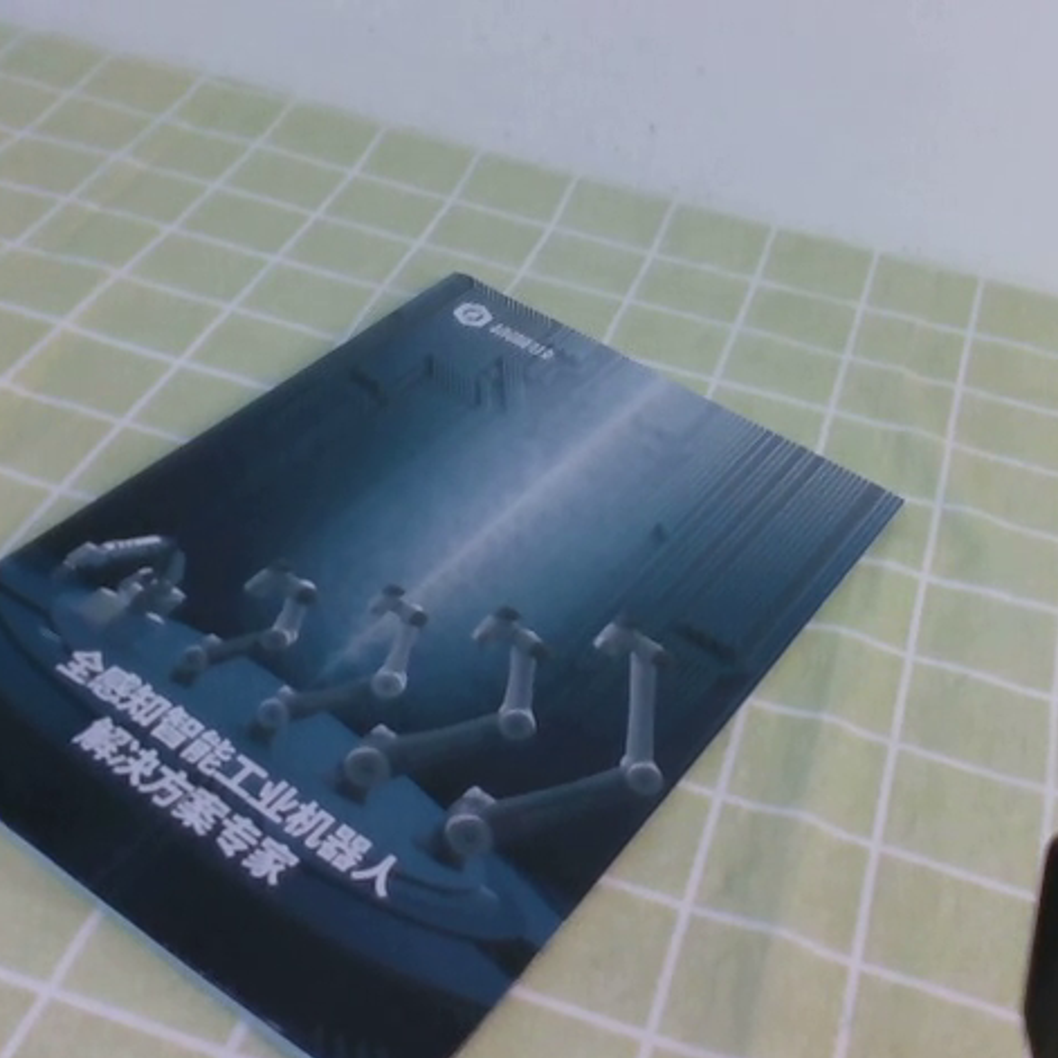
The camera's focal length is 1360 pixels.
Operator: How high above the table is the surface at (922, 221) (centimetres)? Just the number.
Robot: 1.7
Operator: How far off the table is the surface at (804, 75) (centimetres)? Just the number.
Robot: 6.7
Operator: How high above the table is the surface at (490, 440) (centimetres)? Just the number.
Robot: 0.0
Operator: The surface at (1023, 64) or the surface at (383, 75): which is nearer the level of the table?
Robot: surface at (383, 75)
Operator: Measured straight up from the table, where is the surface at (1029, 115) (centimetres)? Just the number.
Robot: 7.6
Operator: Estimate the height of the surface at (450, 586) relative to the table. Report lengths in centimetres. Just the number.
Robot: 0.0
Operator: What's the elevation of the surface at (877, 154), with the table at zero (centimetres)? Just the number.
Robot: 4.2
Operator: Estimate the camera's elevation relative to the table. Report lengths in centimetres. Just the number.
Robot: 32.7
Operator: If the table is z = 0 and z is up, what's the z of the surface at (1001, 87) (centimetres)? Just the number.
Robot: 8.4
